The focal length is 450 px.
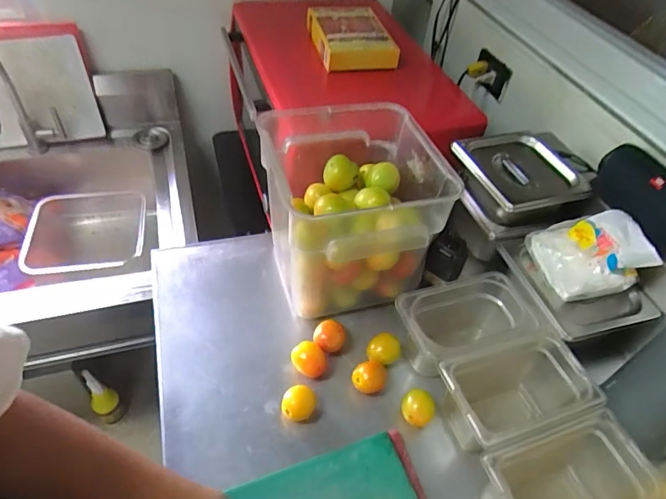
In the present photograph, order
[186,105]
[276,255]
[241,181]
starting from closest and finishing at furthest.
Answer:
[276,255] → [186,105] → [241,181]

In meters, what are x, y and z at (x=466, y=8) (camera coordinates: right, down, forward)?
(0.317, -0.576, 1.082)

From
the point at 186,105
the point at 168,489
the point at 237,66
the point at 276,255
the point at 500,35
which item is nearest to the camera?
the point at 168,489

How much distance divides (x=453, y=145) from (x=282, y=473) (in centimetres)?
54.4

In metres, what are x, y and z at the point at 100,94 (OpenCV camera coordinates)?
(-0.569, -0.378, 1.111)

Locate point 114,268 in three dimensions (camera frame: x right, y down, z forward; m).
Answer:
(-0.423, 0.037, 0.878)

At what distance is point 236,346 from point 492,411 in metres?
0.358

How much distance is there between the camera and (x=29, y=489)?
15.05 inches

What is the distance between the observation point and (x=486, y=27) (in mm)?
1001

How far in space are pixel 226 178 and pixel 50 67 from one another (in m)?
0.537

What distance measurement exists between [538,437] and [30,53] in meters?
1.190

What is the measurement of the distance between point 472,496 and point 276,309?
0.351 metres

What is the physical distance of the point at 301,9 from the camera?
3.274 feet

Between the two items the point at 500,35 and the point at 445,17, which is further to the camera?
the point at 445,17

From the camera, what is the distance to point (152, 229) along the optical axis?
52.94 inches

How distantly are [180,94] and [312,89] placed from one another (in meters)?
0.454

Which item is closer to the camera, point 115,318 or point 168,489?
point 168,489

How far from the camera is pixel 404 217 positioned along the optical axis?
1.860ft

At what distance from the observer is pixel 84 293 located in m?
0.838

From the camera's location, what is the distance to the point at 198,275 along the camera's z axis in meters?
0.702

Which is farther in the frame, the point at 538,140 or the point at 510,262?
the point at 538,140

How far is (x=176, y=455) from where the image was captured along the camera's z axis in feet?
1.733

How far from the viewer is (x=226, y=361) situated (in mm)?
622
